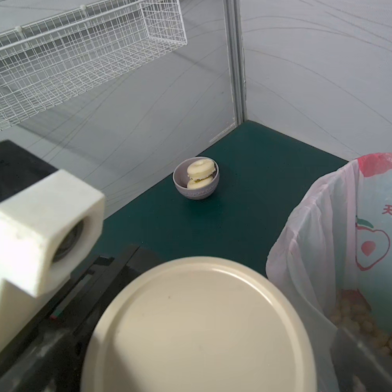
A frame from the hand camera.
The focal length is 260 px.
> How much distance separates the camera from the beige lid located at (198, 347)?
91 mm
